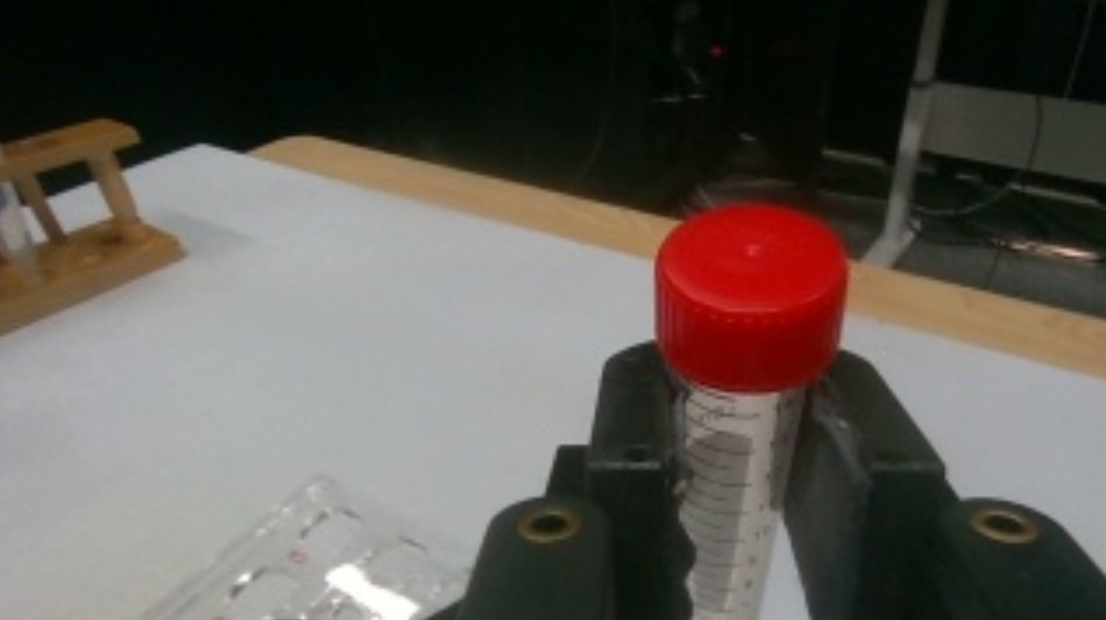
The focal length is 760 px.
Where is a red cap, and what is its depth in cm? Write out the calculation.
Position in the image: (754, 260)
Edge pixels: (750, 204), (750, 390)
Size in the image = 390 − 204 = 186 px
Real size ≈ 1.7 cm
Depth = focal length × real size ÷ size in the image = 760 × 1.7 ÷ 186 = 6.9 cm
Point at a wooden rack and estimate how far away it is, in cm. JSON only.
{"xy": [103, 253], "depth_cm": 46.7}
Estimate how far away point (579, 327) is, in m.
0.422
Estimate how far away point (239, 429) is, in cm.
35.5
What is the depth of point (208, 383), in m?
0.383
